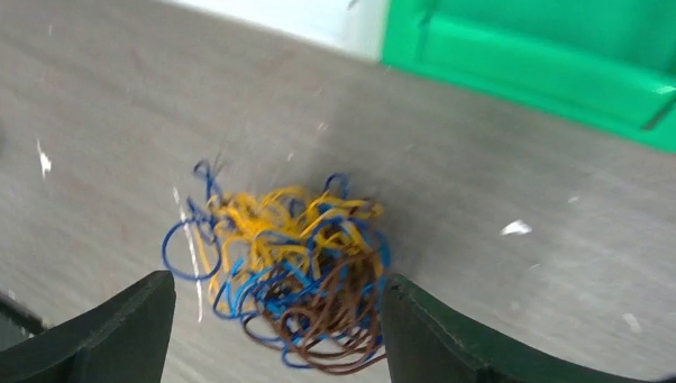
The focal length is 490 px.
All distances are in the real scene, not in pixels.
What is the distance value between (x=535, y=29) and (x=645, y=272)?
0.118m

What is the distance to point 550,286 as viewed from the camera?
23.7 centimetres

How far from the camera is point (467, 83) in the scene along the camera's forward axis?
209 mm

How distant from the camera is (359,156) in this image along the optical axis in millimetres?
252

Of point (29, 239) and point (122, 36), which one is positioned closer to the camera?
point (122, 36)

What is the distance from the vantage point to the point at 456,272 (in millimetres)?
245

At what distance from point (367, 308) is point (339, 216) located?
0.136 feet

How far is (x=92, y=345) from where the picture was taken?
0.082 meters

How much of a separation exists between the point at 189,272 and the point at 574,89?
0.697ft

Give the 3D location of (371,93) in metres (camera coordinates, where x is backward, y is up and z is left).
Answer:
(-0.249, 0.048, -0.016)

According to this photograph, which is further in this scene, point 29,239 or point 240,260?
point 29,239

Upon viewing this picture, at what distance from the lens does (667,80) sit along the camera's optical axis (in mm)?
182

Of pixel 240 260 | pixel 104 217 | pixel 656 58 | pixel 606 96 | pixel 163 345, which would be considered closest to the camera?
pixel 163 345

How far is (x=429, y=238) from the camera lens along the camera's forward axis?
0.811 feet

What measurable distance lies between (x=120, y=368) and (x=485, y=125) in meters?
0.196

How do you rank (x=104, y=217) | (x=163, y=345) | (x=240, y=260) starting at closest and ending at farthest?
(x=163, y=345)
(x=240, y=260)
(x=104, y=217)

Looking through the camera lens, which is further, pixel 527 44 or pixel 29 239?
pixel 29 239

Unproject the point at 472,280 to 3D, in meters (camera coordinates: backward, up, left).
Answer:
(-0.244, -0.044, -0.065)

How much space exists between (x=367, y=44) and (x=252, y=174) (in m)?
0.096

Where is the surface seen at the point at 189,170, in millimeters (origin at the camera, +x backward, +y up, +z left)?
(-273, 12, 86)

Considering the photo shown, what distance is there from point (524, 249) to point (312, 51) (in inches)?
5.61

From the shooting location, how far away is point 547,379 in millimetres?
68

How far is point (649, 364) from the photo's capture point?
9.05 inches
